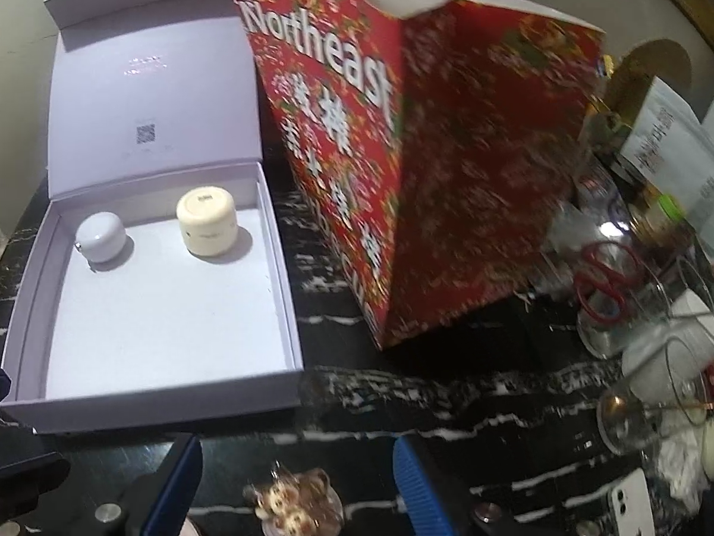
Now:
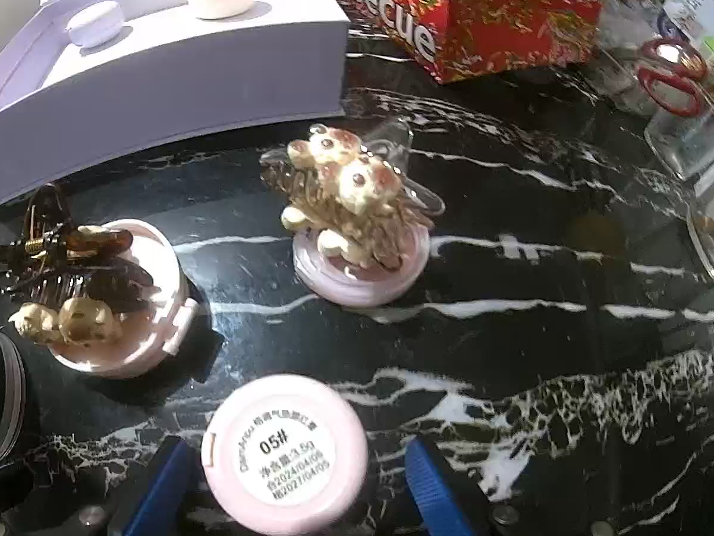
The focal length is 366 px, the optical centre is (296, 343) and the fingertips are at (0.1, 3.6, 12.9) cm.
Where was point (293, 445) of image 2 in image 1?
out of view
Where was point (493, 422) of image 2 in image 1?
out of view
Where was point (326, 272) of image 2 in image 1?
out of view
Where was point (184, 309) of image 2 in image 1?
out of view
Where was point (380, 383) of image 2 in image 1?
out of view
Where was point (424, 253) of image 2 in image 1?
[341, 520]
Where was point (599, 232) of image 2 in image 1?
[489, 466]
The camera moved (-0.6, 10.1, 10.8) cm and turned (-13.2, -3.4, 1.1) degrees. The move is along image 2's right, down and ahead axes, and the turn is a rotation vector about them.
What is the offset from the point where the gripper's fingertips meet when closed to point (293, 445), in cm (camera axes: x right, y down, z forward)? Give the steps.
In image 1: out of view, so can't triangulate
Depth ~ 10.0 cm
Right of the camera = (x - centre x) * depth / focal length = (293 - 296) * 10.0 / 366 = -0.1 cm
Down from the camera = (y - centre y) * depth / focal length = (445 - 343) * 10.0 / 366 = 2.8 cm
Offset = (right, down, depth) - fingertips = (-0.1, 2.8, 10.0) - (0.1, 3.6, 12.9) = (-0.2, -0.8, -2.9) cm
Would the fingertips close on that exact spot? maybe
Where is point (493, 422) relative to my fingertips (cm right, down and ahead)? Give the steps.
In image 1: out of view, so can't triangulate
Depth ~ 12.3 cm
Right of the camera ~ 7.5 cm
Down from the camera ~ 3.0 cm
Offset = (right, down, depth) - fingertips = (7.5, 3.0, 12.3) - (0.1, 3.6, 12.9) = (7.4, -0.6, -0.6) cm
Would the fingertips close on that exact spot? no
